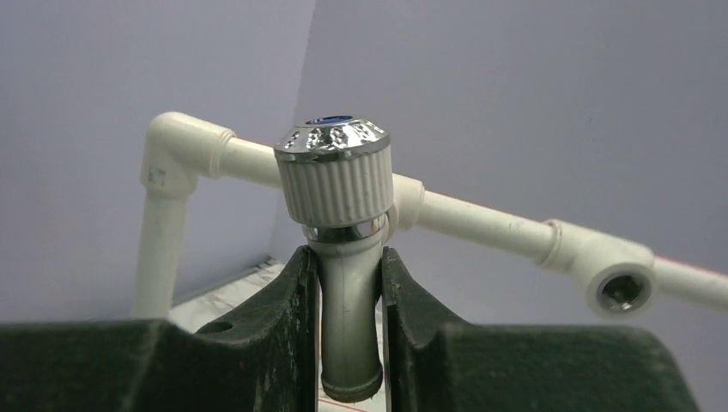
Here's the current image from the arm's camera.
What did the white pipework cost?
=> Can't tell from the photo.
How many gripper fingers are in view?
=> There are two gripper fingers in view.
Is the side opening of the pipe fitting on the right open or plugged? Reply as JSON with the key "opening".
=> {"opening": "open"}
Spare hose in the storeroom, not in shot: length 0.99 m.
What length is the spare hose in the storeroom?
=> 0.99 m
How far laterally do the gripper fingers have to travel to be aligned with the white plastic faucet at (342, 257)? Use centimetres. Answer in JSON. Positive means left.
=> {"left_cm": 0.3}
